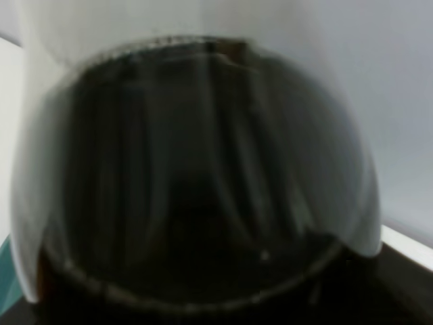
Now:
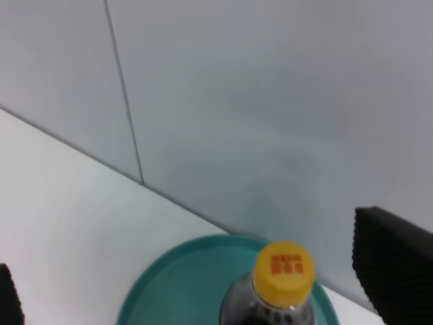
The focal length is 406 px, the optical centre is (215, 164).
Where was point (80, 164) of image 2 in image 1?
out of view
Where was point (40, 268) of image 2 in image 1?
out of view
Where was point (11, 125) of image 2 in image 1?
out of view
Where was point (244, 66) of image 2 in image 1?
out of view
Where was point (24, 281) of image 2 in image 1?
out of view
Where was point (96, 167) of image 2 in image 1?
out of view
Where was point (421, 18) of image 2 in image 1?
out of view
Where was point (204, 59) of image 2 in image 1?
out of view
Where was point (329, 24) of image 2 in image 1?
out of view
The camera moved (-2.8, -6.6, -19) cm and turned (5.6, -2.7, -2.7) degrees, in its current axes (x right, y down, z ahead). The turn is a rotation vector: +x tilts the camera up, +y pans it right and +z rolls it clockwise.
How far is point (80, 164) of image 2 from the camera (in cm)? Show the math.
Same point in image 1: out of view, so can't triangulate
Depth ≈ 48.5 cm
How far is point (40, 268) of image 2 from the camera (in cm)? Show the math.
Same point in image 1: out of view, so can't triangulate
Depth ≈ 40.3 cm
